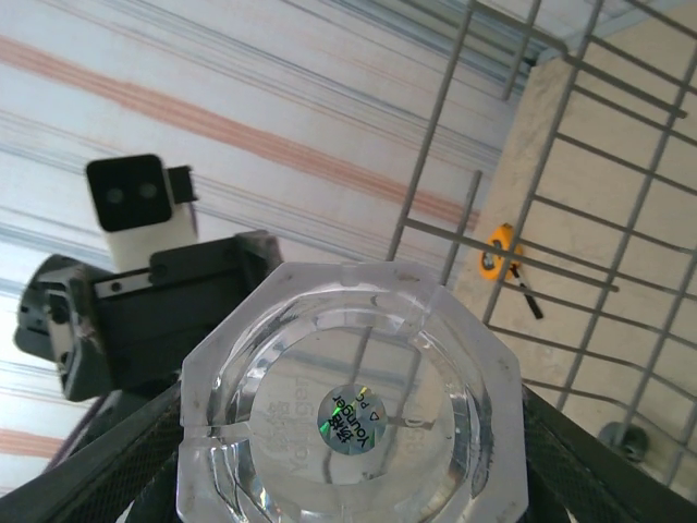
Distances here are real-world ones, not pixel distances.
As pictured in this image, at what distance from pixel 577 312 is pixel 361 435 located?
39.1 cm

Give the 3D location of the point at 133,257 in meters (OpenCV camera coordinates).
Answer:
(-0.127, -0.001, 0.254)

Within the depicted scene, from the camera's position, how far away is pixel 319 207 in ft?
2.129

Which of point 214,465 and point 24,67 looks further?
point 24,67

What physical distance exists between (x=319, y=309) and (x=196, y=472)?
3.7 centimetres

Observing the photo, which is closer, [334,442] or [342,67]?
[334,442]

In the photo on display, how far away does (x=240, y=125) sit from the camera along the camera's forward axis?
605 mm

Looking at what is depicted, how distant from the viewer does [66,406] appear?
629mm

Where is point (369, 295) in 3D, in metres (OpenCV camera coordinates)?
(0.005, 0.008, 0.090)

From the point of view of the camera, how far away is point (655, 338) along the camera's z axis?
331 mm

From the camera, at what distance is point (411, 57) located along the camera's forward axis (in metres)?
0.631

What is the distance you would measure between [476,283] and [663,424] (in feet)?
0.975

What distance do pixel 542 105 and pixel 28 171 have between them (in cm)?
68.3

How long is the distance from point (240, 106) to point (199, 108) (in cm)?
5.5

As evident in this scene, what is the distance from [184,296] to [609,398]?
338mm

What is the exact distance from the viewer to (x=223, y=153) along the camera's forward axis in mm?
607

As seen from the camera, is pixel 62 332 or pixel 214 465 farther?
pixel 62 332

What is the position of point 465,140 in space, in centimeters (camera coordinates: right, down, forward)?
(18.8, -18.6, 67.1)

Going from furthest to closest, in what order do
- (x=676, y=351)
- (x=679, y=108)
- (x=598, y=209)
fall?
(x=598, y=209), (x=676, y=351), (x=679, y=108)

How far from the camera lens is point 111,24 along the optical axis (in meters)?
0.549

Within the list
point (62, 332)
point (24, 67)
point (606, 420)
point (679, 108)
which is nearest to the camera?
point (62, 332)

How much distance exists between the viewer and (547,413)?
0.075 meters

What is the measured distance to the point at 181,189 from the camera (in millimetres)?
264
